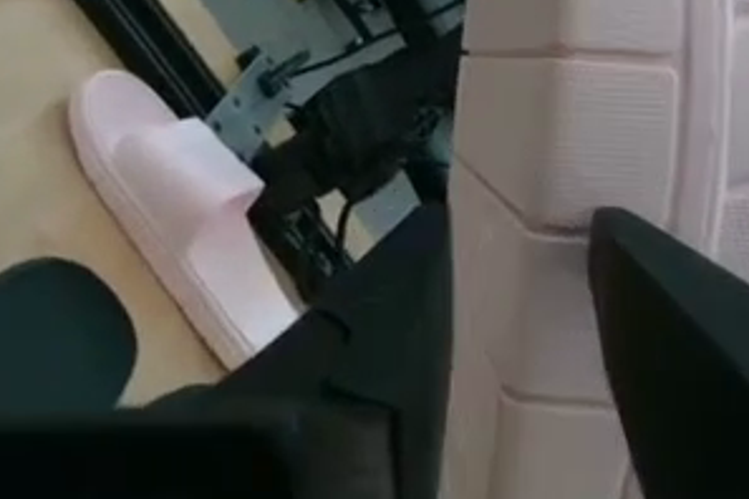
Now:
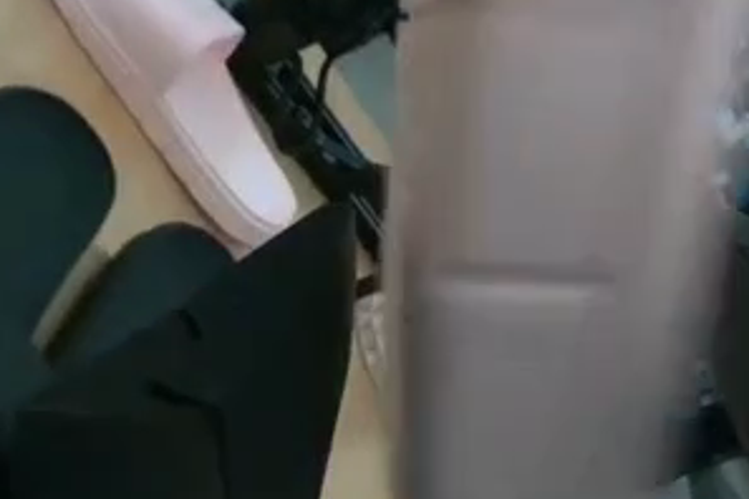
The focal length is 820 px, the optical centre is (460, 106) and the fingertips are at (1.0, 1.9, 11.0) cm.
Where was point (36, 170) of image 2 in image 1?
[61, 338]
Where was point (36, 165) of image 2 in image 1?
[61, 333]
